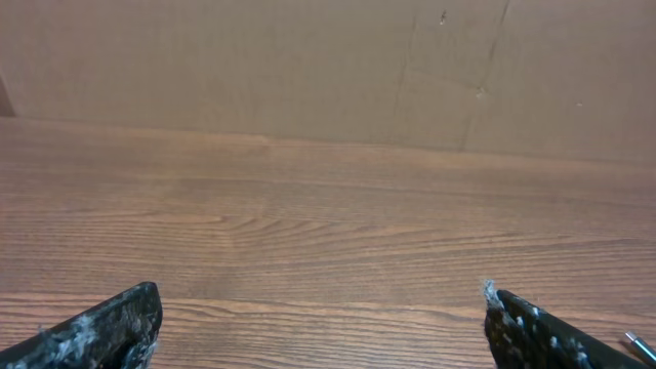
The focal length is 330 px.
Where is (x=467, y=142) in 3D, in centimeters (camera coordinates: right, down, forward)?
(26.7, -8.1, 64.0)

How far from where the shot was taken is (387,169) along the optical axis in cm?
54.0

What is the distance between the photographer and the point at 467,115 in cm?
61.3

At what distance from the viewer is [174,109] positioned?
586mm

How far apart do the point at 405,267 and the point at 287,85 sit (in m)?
0.374

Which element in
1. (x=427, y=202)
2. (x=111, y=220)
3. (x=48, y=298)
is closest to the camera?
(x=48, y=298)

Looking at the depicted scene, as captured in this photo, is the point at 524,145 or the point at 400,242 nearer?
the point at 400,242

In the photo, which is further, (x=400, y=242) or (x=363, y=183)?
(x=363, y=183)

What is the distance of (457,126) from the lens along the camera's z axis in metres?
0.623

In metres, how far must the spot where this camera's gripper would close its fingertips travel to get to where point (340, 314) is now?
0.213

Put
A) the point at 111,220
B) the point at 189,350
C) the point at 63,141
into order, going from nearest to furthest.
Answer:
1. the point at 189,350
2. the point at 111,220
3. the point at 63,141

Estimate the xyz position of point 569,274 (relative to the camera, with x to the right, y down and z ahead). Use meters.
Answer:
(0.266, 0.099, 0.365)

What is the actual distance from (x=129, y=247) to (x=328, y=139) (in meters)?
0.379

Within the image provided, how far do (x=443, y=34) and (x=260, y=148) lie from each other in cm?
35.6

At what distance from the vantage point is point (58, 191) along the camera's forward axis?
407mm

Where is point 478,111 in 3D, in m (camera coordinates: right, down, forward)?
(0.274, -0.136, 0.610)

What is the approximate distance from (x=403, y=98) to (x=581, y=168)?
1.208 ft

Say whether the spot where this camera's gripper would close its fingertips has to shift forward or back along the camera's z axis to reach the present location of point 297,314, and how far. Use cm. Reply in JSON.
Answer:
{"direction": "forward", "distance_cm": 19.3}

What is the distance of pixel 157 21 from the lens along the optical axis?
51.8 centimetres

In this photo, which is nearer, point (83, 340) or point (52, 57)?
point (83, 340)

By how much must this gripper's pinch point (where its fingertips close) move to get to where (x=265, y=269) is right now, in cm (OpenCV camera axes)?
(-6.1, 4.9, 23.5)

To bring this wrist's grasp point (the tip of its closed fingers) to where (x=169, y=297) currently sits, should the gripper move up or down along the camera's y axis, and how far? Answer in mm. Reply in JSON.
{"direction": "down", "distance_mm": 65}

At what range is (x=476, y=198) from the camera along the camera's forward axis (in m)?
0.488

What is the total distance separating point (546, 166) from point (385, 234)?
1.352 ft

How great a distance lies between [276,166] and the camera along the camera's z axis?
51.5cm

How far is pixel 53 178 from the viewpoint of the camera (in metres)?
0.431

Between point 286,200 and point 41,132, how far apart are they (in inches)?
17.38
